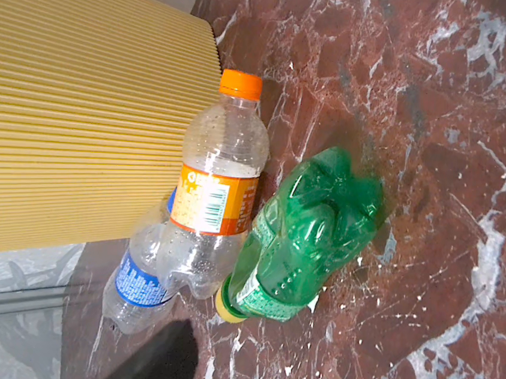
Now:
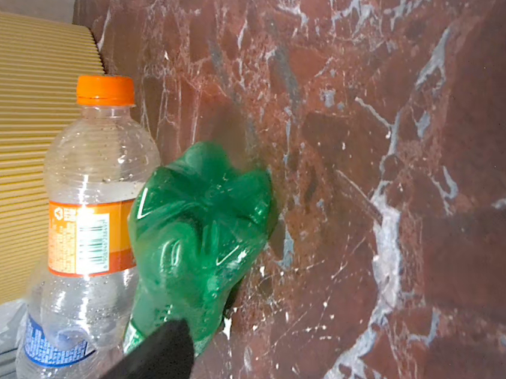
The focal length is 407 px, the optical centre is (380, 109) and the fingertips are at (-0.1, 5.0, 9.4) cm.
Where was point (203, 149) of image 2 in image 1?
[337, 152]
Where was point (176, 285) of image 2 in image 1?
[311, 254]
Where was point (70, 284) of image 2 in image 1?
[188, 236]
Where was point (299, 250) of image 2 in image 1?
[401, 250]
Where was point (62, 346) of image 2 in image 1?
[160, 287]
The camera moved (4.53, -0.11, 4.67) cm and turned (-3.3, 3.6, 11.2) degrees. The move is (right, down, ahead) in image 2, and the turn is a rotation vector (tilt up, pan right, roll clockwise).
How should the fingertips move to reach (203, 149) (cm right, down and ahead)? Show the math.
Same point in image 1: (337, 152)
Lens distortion: small
Without the rotation = (337, 152) rotated by (3.3, -3.6, -11.2) degrees = (318, 139)
Disparity in x = 318 - 203 = 115 px
Pixels from centre = 318 - 380 = -62 px
Depth = (focal length * move right - pixels from centre * move ahead) / disparity = (407 * 4.53 - (-62) * 4.67) / 115 = (1843.71 - (-289.54)) / 115 = 2133.25 / 115 = 18.6 cm
Right of the camera = (x - centre x) * depth / focal length = (203 - 380) * 18.6 / 407 = -8.1 cm
Down from the camera = (y - centre y) * depth / focal length = (149 - 109) * 18.6 / 407 = 1.8 cm
From the fingertips = (right, down, depth) - fingertips = (-8.1, 1.8, 18.6) - (-0.1, 5.0, 9.4) = (-8.0, -3.2, 9.2) cm
Between the fingers? no
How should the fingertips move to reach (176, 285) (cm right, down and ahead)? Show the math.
Same point in image 1: (311, 254)
Lens distortion: small
Without the rotation = (311, 254) rotated by (3.3, -3.6, -11.2) degrees = (313, 242)
Disparity in x = 313 - 176 = 137 px
Pixels from centre = 313 - 380 = -67 px
Depth = (focal length * move right - pixels from centre * move ahead) / disparity = (407 * 4.53 - (-67) * 4.67) / 137 = (1843.71 - (-312.89)) / 137 = 2156.6 / 137 = 15.7 cm
Right of the camera ~ -7.9 cm
Down from the camera ~ 6.4 cm
From the fingertips = (right, down, depth) - fingertips = (-7.9, 6.4, 15.7) - (-0.1, 5.0, 9.4) = (-7.8, 1.4, 6.3) cm
Between the fingers? no
